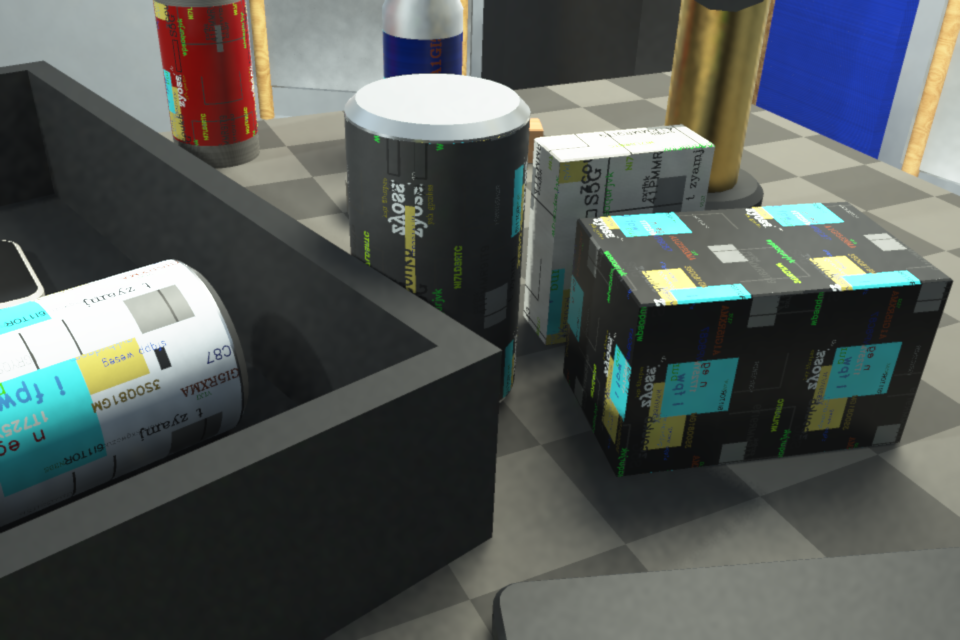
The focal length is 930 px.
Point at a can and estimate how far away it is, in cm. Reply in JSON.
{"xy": [443, 196], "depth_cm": 31.2}
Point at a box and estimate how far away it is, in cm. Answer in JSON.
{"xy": [746, 333], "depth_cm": 31.8}
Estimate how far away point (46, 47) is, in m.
2.861
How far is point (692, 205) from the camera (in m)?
0.404
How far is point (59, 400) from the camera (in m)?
0.282
